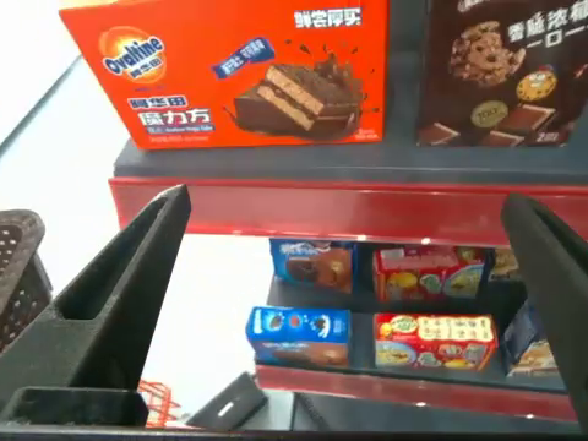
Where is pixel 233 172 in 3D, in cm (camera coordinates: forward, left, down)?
(25.8, 3.8, -3.0)

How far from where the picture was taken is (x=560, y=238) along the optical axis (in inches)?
3.89

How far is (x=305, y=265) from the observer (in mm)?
586

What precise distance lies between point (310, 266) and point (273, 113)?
366mm

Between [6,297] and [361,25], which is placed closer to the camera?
[361,25]

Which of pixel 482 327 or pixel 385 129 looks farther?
pixel 482 327

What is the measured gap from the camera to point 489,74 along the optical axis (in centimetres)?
19.8

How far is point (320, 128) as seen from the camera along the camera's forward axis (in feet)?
0.820

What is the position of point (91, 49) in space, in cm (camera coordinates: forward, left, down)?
(22.7, 11.2, -9.4)

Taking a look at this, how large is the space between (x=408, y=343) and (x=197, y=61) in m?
0.394

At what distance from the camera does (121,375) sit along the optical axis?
0.280ft

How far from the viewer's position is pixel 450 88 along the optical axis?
0.208 m

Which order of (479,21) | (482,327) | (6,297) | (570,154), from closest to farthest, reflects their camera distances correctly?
(479,21) < (570,154) < (6,297) < (482,327)

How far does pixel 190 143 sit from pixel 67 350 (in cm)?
21.4

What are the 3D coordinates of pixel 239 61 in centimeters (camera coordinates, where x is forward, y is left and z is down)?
(22.3, 2.9, -8.7)

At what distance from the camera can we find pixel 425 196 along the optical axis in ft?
0.759

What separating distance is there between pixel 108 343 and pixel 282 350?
45.7 centimetres

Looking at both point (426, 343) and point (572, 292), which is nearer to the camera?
point (572, 292)

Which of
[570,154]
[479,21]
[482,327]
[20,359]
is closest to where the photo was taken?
[20,359]

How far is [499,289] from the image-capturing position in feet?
1.812

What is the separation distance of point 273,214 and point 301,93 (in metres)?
0.077

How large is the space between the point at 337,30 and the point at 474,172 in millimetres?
109

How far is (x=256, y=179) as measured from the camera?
0.845 feet
